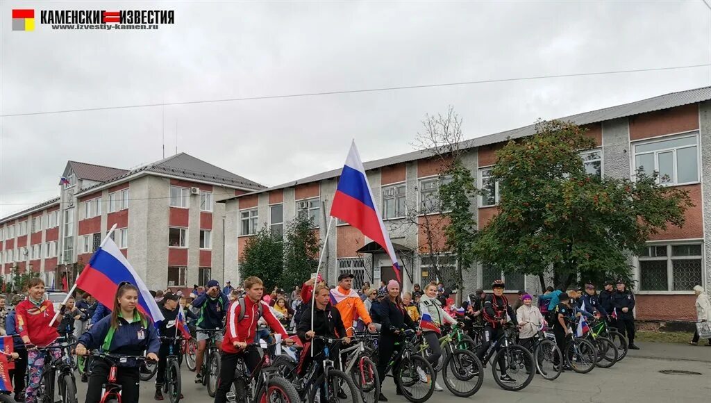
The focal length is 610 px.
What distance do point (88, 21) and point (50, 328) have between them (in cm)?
1134

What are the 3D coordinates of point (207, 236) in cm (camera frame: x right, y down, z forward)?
(-1097, 261, 4541)

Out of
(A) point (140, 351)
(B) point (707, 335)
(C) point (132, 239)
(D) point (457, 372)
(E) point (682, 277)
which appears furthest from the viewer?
(C) point (132, 239)

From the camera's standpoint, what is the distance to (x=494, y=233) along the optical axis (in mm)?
18688

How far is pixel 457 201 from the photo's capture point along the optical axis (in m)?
23.5

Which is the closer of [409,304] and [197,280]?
[409,304]

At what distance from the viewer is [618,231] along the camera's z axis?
17.6m

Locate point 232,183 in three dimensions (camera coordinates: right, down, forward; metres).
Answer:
(-9.31, -1.40, 46.38)

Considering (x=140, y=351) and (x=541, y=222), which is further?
(x=541, y=222)

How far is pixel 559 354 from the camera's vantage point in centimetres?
1086

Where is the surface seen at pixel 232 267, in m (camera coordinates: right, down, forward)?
(-7.49, 4.03, 37.09)

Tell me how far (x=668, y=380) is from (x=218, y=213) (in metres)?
38.5

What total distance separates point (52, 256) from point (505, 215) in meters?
52.9

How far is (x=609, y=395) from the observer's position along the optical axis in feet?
31.6

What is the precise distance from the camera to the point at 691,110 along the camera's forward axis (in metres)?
18.7

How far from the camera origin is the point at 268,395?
6.59 meters

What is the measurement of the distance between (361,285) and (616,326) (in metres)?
14.3

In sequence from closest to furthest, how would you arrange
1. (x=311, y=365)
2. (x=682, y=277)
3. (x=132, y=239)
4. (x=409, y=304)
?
(x=311, y=365), (x=409, y=304), (x=682, y=277), (x=132, y=239)

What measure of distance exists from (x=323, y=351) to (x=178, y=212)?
37388 millimetres

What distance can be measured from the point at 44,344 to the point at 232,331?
3.16 metres

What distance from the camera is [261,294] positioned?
23.7 feet

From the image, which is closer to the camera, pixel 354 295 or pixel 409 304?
pixel 354 295

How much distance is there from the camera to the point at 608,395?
9.62 metres
